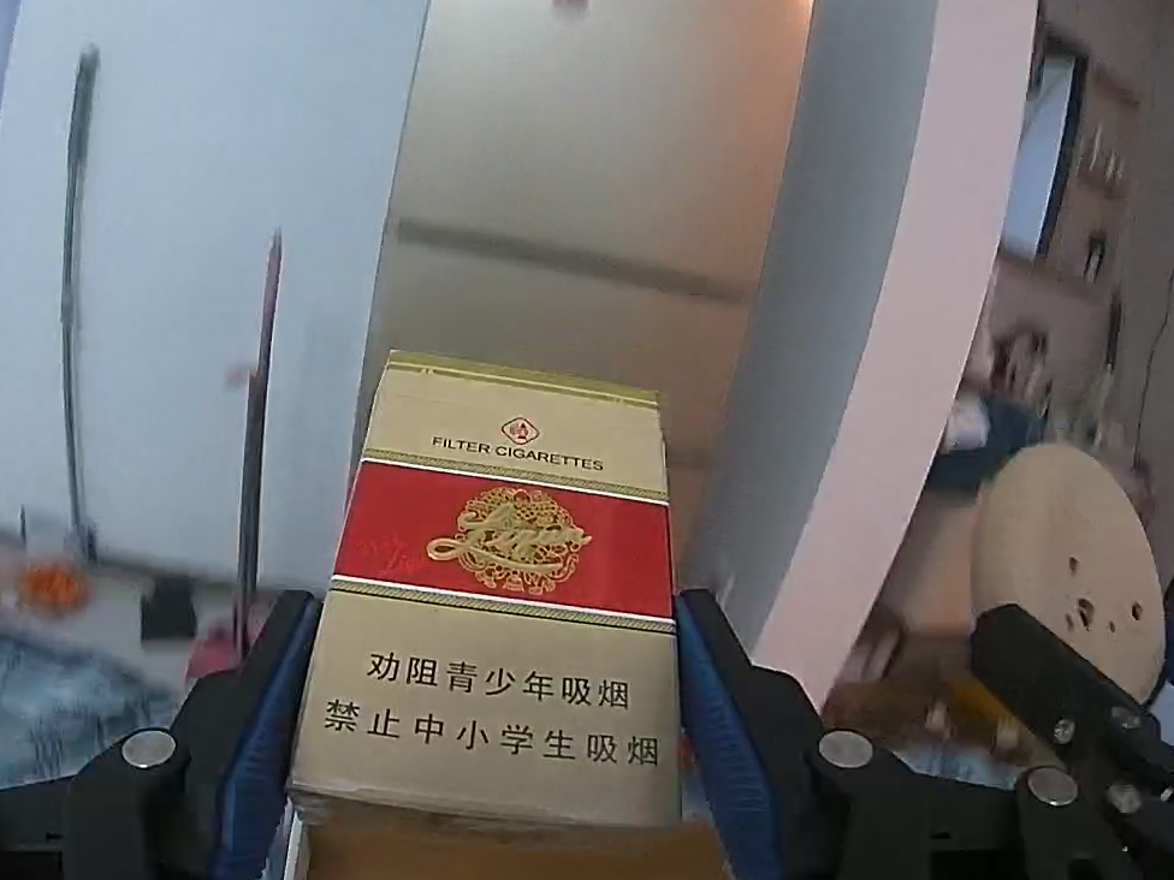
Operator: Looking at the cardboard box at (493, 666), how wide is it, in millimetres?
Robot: About 51 millimetres.
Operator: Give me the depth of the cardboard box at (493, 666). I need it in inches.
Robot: About 3.9 inches.
